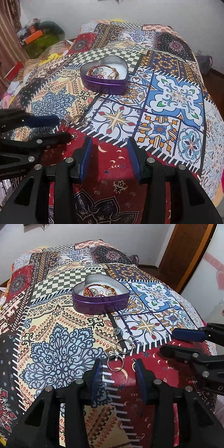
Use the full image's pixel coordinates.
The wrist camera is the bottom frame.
Which is the more distant of the purple heart-shaped tin at pixel x=99, y=302 and the spot at pixel x=183, y=362? The purple heart-shaped tin at pixel x=99, y=302 is more distant.
The spot at pixel x=208, y=308 — depth, in mm? Roughly is fine. Looks like 721 millimetres.
So how far away from us is the spot at pixel x=133, y=308 in this picture, in mm? Roughly is fine. About 200 millimetres.
Measured from the camera, is the spot at pixel x=165, y=396 farther than the spot at pixel x=194, y=304? No.
If I'm looking through this camera, how far away is the spot at pixel x=90, y=422, in mm? Roughly is fine. 86 millimetres or so.
quick q: the spot at pixel x=149, y=294 under 510 millimetres from the cam? Yes.
